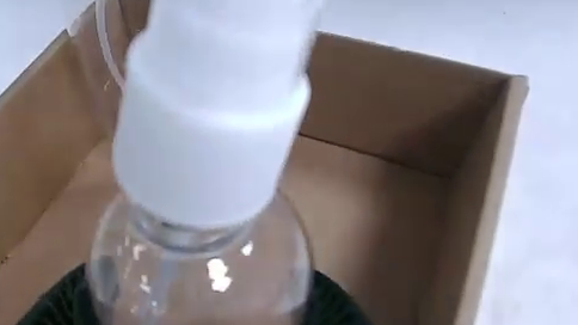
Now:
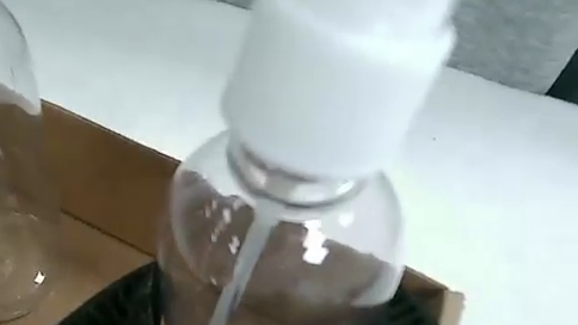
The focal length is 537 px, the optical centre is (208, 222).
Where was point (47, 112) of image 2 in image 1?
hidden
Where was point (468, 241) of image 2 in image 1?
[542, 91]
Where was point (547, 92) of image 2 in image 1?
out of view
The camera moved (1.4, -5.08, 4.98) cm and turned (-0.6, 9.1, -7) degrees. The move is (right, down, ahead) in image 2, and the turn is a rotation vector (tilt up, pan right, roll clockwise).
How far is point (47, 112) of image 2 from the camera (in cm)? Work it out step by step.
Same point in image 1: hidden, so can't triangulate
Depth by eye: about 15.7 cm
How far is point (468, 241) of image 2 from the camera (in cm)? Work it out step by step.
Same point in image 1: (542, 91)
Lens distortion: small
Without the rotation = (542, 91) rotated by (0.6, -9.1, 7) degrees = (447, 129)
Shift in y = 129 - 241 = -112 px
Pixels from centre = 129 - 222 = -93 px
Depth = (focal length * move down - pixels from centre * move ahead) / shift = (537 * (-5.08) - (-93) * 4.98) / (-112) = (-2727.96 - (-463.14)) / (-112) = -2264.82 / (-112) = 20.2 cm
